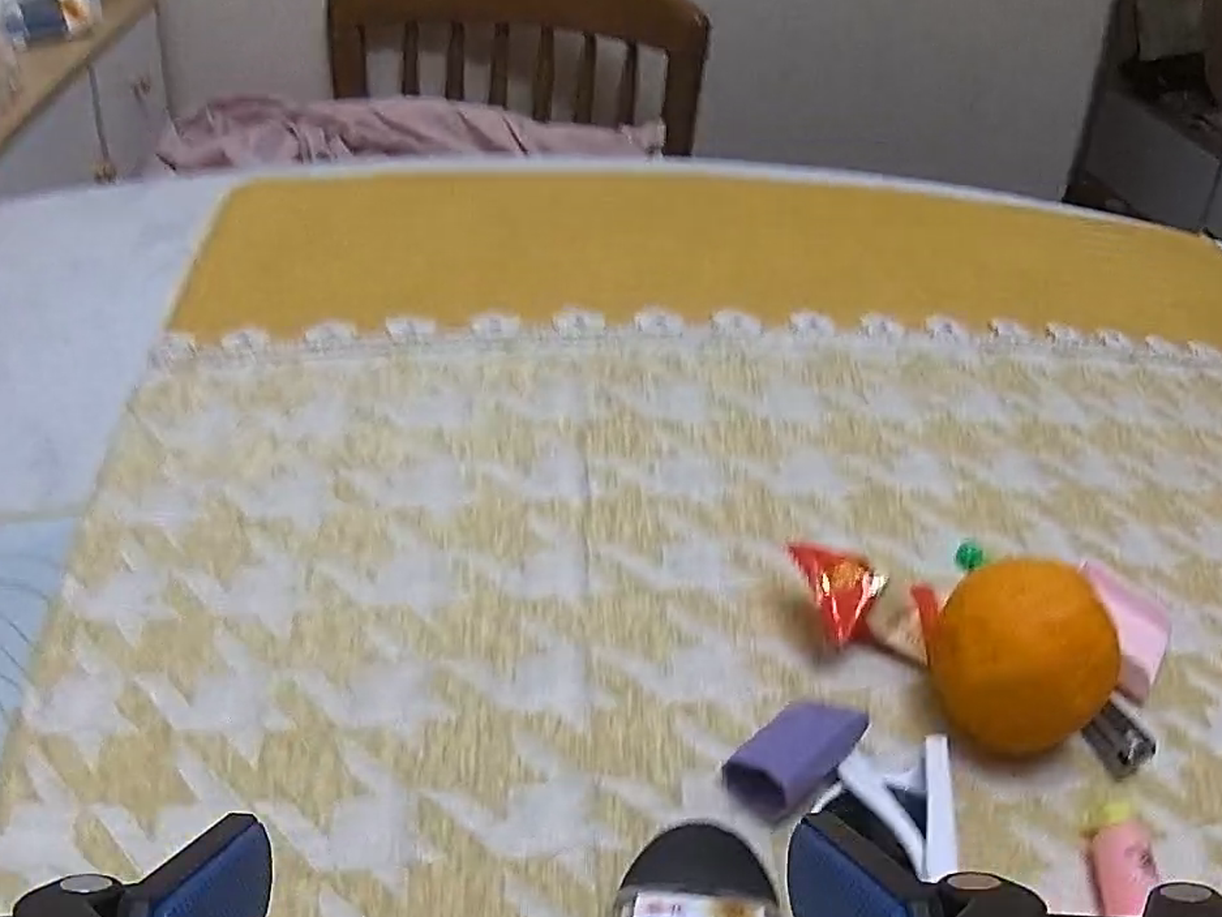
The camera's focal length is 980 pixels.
[request] relative to the purple block located at (793, 751), is the red wrapper down or up in the photo
[reply] up
[request] Is the orange located at (1023, 660) to the left or right of the yellow houndstooth cloth located at (408, 561) in the image?
[reply] right
[request] in this photo, which way does the yellow houndstooth cloth located at (408, 561) have to slide to end up at the red wrapper: right or left?
[reply] right
[request] Which side of the image would the yellow houndstooth cloth located at (408, 561) move toward on its way to the purple block located at (793, 751), the left or the right?
[reply] right
